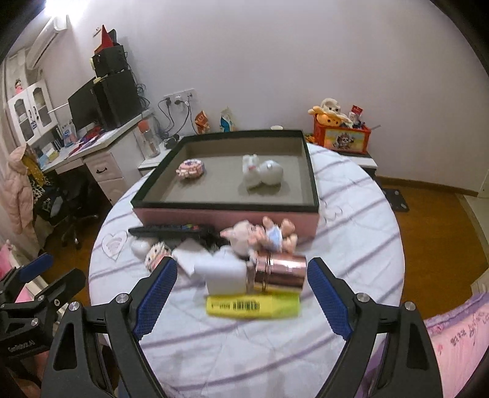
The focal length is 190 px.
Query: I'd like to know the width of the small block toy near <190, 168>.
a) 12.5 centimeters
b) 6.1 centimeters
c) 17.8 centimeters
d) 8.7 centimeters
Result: b) 6.1 centimeters
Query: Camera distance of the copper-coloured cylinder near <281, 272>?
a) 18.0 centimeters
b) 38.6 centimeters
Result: a) 18.0 centimeters
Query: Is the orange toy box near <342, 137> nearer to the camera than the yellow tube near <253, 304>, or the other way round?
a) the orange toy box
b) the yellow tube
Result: b) the yellow tube
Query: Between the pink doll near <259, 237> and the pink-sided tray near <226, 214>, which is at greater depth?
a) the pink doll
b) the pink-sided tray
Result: b) the pink-sided tray
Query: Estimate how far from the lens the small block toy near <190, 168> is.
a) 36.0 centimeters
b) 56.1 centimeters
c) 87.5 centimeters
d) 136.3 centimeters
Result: a) 36.0 centimeters
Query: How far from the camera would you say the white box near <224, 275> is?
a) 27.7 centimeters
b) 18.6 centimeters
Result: b) 18.6 centimeters
